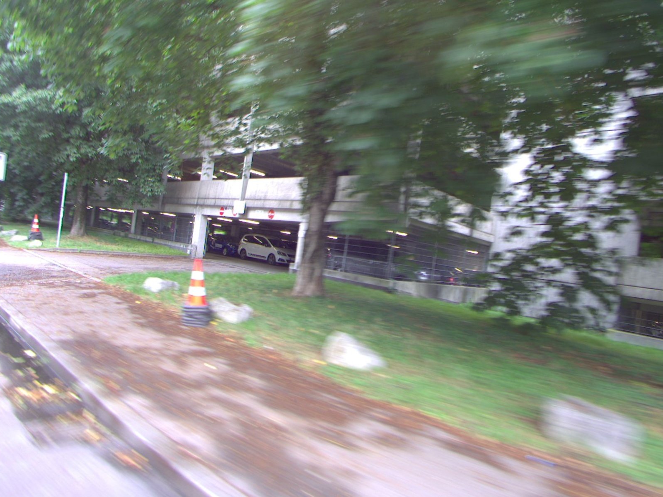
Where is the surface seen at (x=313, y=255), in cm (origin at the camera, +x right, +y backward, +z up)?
(-40, -918, -15)

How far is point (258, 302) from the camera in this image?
8566 millimetres

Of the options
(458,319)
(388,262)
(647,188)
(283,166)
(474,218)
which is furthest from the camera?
(283,166)

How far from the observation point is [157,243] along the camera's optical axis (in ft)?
75.9

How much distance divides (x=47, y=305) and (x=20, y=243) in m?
12.5

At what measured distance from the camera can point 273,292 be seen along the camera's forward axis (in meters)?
9.53

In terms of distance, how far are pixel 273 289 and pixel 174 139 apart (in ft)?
15.6

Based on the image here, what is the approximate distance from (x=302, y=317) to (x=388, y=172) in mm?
4686

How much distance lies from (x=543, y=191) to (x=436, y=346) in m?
4.83

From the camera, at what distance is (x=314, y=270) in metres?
9.21

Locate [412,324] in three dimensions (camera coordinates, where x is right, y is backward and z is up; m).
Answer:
(1.58, -7.92, -1.43)

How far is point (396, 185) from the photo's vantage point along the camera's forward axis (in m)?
5.15

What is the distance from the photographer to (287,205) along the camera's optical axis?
52.0 feet

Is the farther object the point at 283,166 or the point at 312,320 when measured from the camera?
the point at 283,166

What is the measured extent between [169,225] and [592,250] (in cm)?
2098

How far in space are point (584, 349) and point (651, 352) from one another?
3.40m

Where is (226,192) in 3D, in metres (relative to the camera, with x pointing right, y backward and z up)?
(-4.87, -18.96, 2.48)

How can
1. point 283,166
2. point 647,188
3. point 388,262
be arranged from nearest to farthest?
1. point 647,188
2. point 388,262
3. point 283,166

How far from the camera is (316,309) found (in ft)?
27.5

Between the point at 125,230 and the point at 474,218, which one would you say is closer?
the point at 474,218

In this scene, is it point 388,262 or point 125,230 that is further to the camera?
point 125,230

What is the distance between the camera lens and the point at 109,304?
7.51m

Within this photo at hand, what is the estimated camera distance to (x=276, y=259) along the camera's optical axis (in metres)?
24.4
